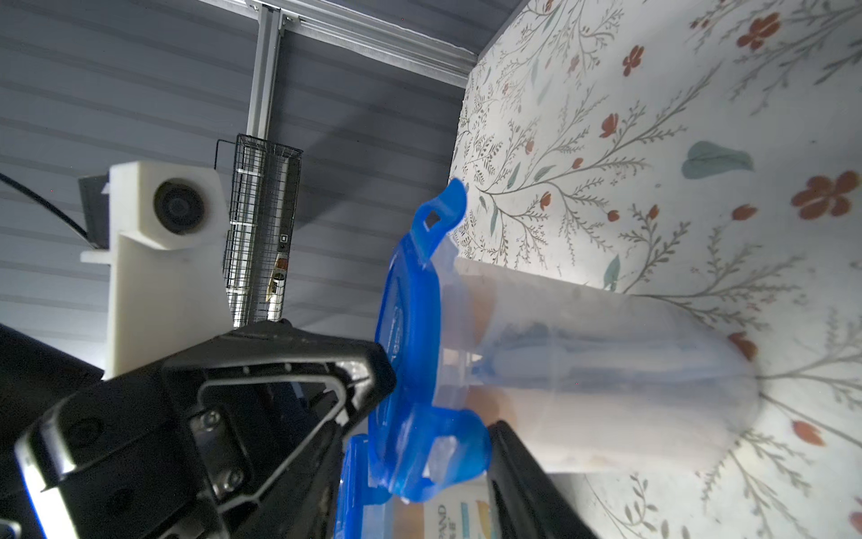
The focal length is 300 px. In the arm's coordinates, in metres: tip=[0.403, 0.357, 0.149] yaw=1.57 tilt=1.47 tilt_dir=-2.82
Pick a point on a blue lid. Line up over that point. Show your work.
Blue lid: pixel (408, 423)
Spot straight below the gripper: (541, 450)
Gap right in the picture ~ 0.013 m, after correcting for the viewing angle (in raw pixels, the point is left of the landing spot)
Gap up in the picture ~ -0.001 m
Picture right, in the arm's axes = (cos(yaw), sin(yaw)) = (cos(1.57), sin(1.57)) = (0.001, 1.000)
Picture up, in the arm's axes = (-sin(yaw), cos(yaw)) = (-1.000, 0.001)
Move = gap right * picture right + gap up * picture up = 0.013 * (0.001, 1.000) + (-0.001) * (-1.000, 0.001) = (0.001, 0.013) m
Goal = tip + move = (0.403, 0.357) + (0.001, 0.013) = (0.404, 0.370) m
Length of the move = sqrt(0.001**2 + 0.013**2) = 0.013 m
Lined up to begin with (within 0.02 m)? 0.013 < 0.02, so yes
